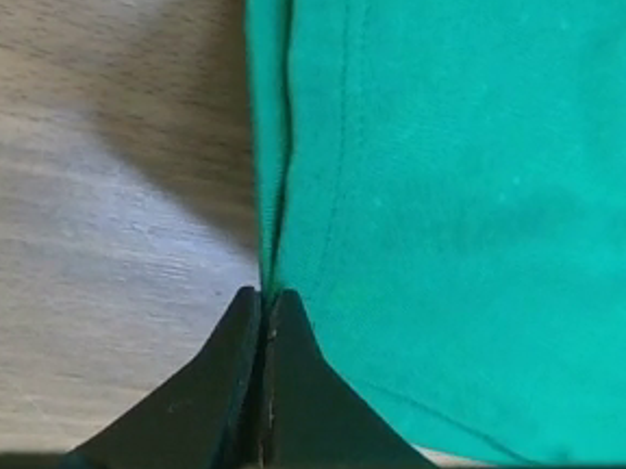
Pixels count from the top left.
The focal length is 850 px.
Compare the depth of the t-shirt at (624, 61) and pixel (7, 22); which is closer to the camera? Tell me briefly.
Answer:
Of the t-shirt at (624, 61) and pixel (7, 22), the shallower in depth is pixel (7, 22).
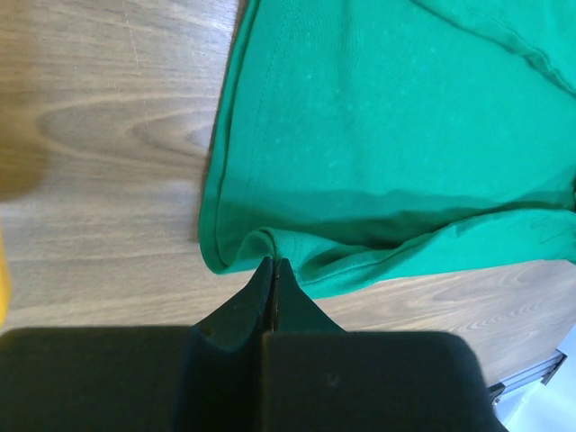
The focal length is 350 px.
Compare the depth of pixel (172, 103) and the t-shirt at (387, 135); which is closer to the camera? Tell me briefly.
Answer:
Of pixel (172, 103) and the t-shirt at (387, 135), the shallower in depth is pixel (172, 103).
